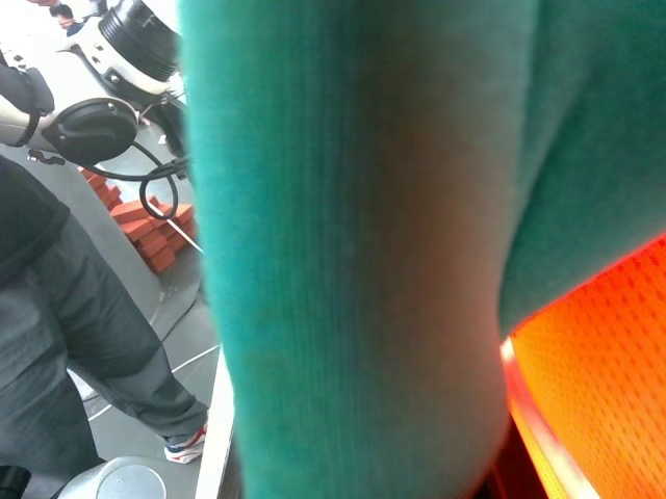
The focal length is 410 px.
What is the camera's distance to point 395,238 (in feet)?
0.222

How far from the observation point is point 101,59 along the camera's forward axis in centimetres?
28.2

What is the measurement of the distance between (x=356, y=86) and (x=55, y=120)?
293 mm

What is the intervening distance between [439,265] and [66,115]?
0.991 feet

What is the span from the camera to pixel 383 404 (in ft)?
0.245

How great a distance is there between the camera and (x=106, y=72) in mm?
286

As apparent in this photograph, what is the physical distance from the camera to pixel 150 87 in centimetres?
29.9

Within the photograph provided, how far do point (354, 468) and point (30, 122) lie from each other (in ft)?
1.011

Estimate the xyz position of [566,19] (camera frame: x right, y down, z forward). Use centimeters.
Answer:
(3.8, -3.7, 6.4)

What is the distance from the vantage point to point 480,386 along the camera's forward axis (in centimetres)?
8.1

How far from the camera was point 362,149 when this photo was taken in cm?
6.5

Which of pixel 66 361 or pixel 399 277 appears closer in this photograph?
pixel 399 277

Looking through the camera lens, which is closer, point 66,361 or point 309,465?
point 309,465

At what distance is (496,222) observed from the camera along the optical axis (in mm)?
71

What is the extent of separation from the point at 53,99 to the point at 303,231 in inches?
11.48

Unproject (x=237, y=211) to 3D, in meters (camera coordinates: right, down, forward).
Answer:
(-0.016, -0.007, 0.071)

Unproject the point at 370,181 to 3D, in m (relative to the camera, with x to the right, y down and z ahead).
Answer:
(0.007, -0.011, 0.066)

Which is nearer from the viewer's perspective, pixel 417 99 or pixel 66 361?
pixel 417 99

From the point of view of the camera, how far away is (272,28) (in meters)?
0.060

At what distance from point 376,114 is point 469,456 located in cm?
7.0

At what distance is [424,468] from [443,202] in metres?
0.053
